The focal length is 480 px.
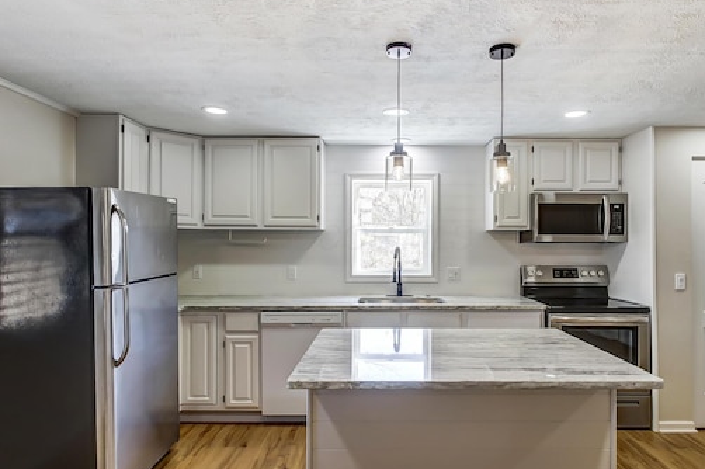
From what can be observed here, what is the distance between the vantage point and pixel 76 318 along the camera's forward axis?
91.2 inches

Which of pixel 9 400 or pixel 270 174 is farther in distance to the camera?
pixel 270 174

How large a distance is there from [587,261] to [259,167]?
113 inches

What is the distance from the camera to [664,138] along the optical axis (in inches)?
132

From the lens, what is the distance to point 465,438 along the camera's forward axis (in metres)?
1.88

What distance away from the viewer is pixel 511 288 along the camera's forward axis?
161 inches

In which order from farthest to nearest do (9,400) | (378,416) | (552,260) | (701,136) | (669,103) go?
1. (552,260)
2. (701,136)
3. (669,103)
4. (9,400)
5. (378,416)

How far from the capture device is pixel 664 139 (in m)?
3.35

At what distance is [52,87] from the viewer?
2.74 meters

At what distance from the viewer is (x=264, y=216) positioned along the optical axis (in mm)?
3870

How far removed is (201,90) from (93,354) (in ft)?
4.82

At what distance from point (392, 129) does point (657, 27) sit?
6.49 feet

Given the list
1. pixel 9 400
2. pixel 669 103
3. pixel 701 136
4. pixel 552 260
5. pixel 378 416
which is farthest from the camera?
pixel 552 260

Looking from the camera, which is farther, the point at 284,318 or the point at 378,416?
the point at 284,318

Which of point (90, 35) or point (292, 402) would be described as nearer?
point (90, 35)

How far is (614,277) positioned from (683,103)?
5.31ft

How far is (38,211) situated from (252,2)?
1467 millimetres

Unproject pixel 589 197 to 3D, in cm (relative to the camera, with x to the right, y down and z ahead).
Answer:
(189, -30, 370)

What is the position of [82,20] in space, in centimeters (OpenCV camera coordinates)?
(-101, -81, 187)

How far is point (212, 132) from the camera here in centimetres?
375

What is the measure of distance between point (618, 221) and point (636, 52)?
195 cm

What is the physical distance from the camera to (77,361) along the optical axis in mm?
2322

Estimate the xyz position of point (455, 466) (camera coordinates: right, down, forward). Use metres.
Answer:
(0.41, 0.93, 1.88)
